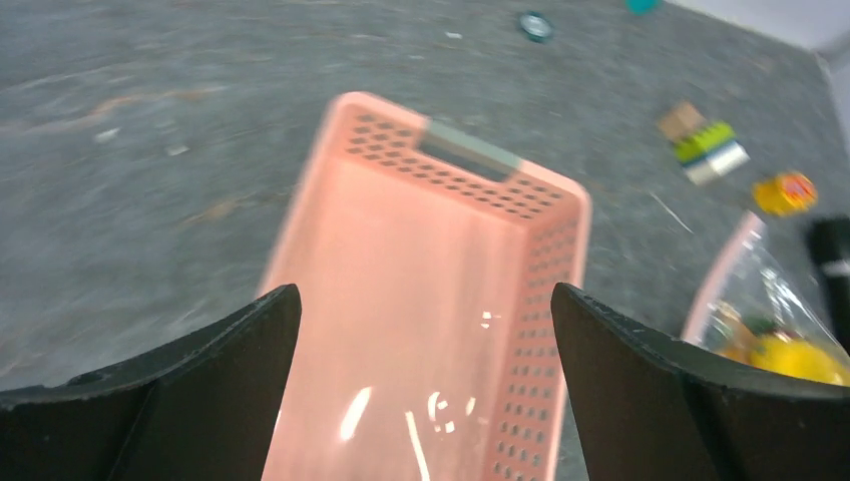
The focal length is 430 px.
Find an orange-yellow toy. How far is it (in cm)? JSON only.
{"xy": [786, 194], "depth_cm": 51.5}
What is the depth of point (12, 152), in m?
0.30
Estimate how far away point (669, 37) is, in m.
0.57
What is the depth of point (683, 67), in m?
0.56
